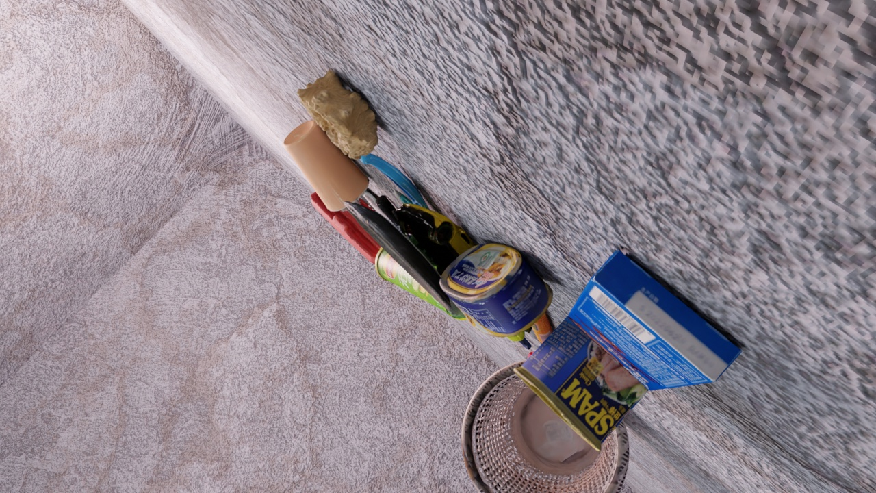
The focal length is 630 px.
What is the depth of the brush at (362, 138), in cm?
64.3
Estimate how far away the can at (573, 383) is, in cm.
54.0
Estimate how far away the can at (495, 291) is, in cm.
59.7
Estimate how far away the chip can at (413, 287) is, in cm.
97.8
